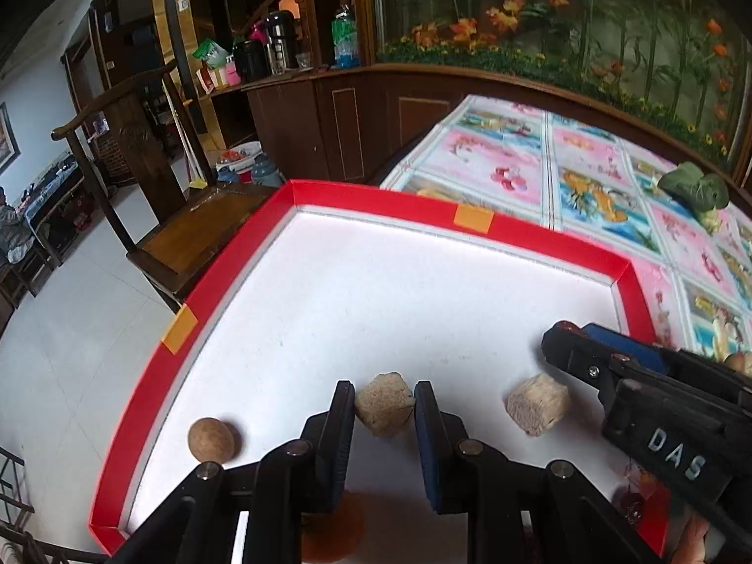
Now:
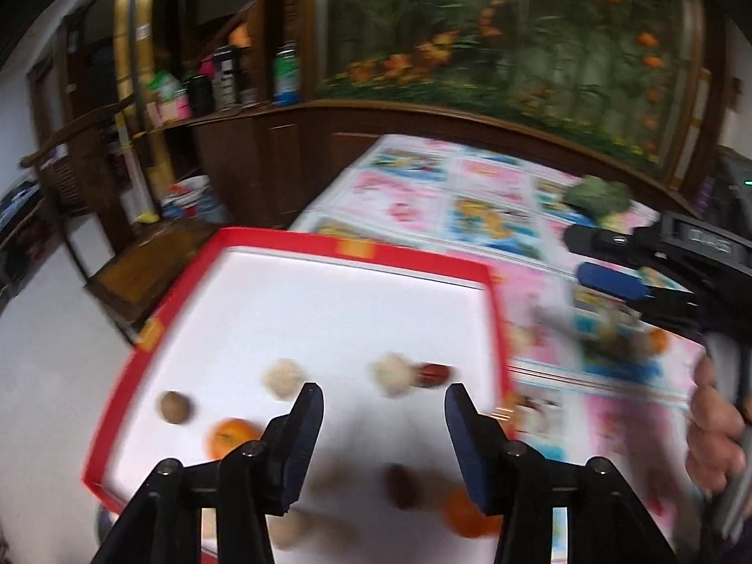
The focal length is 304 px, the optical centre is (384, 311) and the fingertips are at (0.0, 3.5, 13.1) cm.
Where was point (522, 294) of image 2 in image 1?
[652, 295]
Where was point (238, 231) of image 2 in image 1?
[310, 186]
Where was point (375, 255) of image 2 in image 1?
[490, 228]
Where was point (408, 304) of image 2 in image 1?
[538, 298]
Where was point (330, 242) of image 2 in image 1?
[432, 205]
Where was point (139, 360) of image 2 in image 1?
[163, 365]
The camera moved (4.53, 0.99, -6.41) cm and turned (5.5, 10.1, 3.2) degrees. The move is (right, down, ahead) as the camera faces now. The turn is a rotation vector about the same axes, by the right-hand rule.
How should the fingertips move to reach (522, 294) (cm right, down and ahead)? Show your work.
Match in image 1: (652, 295)
Lens distortion: too large to triangulate
Estimated depth ≈ 27.9 cm
Right of the camera ≈ 13.7 cm
Down from the camera ≈ -1.6 cm
From the fingertips = (right, down, depth) - fingertips = (13.7, -1.6, 27.9) - (0.0, 3.5, 13.1) = (13.7, -5.1, 14.8) cm
Would the fingertips close on that exact spot? no
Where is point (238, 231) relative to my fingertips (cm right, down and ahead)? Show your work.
Match in image 1: (310, 186)
Lens distortion: too large to triangulate
Estimated depth ≈ 26.1 cm
Right of the camera ≈ -14.0 cm
Down from the camera ≈ -7.7 cm
From the fingertips = (right, down, depth) - fingertips = (-14.0, -7.7, 26.1) - (0.0, 3.5, 13.1) = (-14.0, -11.2, 13.0) cm
Would the fingertips close on that exact spot? no
